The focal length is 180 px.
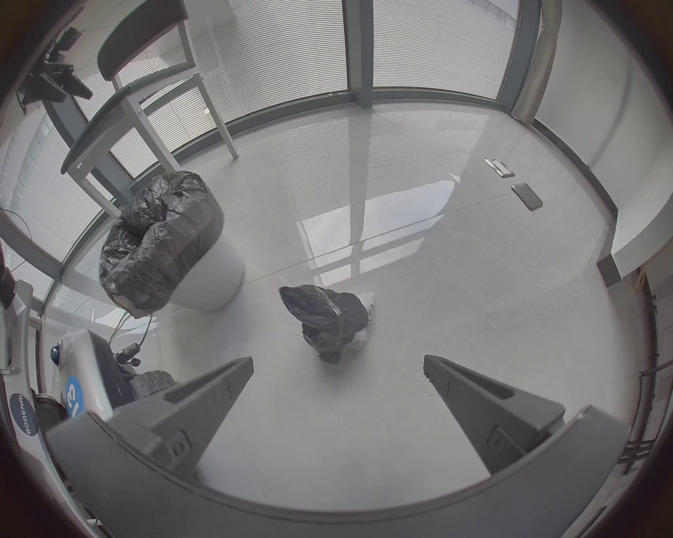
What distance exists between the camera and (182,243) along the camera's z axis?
0.195 meters

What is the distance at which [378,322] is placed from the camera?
342 millimetres

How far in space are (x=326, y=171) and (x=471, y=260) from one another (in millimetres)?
491

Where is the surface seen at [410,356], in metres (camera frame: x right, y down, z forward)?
(0.142, 0.165, 0.309)

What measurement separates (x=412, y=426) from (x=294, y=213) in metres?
0.555

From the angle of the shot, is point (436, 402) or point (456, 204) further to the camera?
point (456, 204)

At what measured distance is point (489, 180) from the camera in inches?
19.47

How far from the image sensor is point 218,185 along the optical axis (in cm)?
57.8

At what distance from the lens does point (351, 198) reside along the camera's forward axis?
482 mm

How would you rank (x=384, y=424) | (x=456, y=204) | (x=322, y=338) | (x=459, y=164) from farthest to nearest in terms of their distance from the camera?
(x=459, y=164), (x=456, y=204), (x=384, y=424), (x=322, y=338)

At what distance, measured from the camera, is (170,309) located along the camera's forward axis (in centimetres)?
38.7

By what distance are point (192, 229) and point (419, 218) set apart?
1.578ft

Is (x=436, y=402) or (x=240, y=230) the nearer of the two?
(x=436, y=402)

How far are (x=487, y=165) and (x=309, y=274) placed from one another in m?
0.813

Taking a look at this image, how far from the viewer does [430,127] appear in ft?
2.176

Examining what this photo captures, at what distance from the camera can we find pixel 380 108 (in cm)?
77.7

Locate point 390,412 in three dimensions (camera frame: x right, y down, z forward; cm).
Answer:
(10.0, 26.2, 26.9)

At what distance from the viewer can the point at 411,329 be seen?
0.330 meters

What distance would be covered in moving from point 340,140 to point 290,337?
71.4cm

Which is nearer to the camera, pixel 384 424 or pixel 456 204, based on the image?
pixel 384 424

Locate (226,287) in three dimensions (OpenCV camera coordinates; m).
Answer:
(-0.232, 0.039, 0.348)

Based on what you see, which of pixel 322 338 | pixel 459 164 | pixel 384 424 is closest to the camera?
pixel 322 338

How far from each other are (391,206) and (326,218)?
17.9 centimetres
